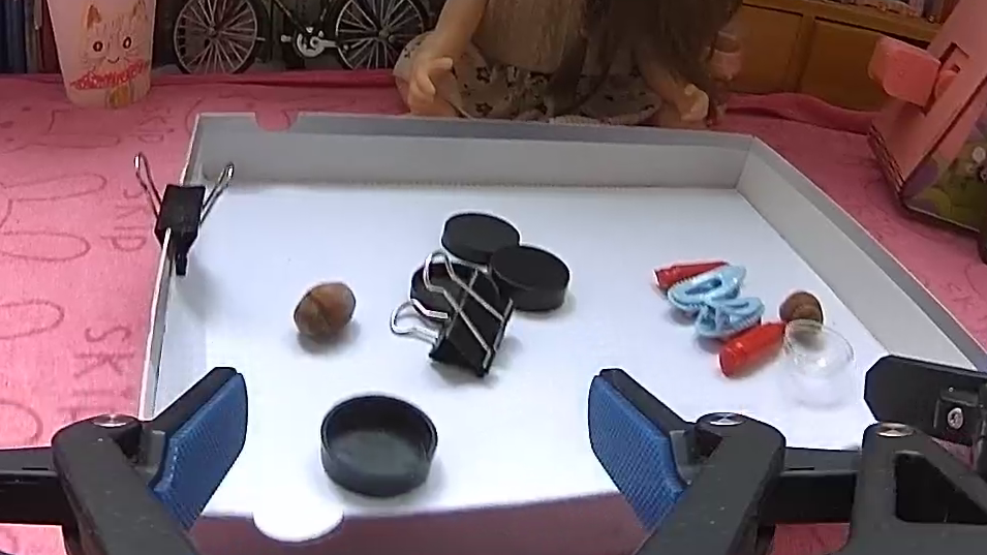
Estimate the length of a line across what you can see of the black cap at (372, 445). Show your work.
Actual size ≈ 3.4 cm
Endpoints: (320, 431), (432, 461)
Size in the image = √((432 − 320)² + (461 − 431)²) = 116 px
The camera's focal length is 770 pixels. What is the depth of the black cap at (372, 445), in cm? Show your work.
Distance = focal length × actual size ÷ size in the image = 770 × 3.4 ÷ 116 = 22.6 cm
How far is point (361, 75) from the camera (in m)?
0.495
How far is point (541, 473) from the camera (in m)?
0.224
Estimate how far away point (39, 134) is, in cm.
39.2
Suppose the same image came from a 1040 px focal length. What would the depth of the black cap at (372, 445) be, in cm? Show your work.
Distance = focal length × actual size ÷ size in the image = 1040 × 3.4 ÷ 116 = 30.5 cm
